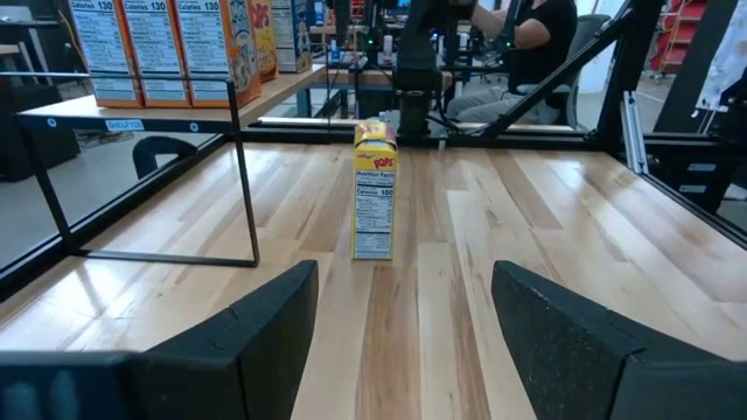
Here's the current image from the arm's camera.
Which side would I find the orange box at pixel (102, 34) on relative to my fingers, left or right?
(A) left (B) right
A

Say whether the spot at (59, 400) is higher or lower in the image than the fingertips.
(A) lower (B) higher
A

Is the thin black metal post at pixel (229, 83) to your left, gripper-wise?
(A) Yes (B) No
A

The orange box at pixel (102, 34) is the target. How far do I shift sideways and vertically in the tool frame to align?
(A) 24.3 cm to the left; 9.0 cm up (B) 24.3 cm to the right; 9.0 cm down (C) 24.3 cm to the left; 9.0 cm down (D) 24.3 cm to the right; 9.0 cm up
A

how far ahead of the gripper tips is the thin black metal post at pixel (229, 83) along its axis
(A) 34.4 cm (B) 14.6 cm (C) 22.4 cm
C

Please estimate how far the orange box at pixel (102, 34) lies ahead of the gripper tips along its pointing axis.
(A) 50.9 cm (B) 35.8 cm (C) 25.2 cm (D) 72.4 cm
C

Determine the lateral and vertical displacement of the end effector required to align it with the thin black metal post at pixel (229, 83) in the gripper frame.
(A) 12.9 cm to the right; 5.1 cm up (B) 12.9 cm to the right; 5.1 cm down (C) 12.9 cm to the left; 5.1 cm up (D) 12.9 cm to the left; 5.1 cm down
C

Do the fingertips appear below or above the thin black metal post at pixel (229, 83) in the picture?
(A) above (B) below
B

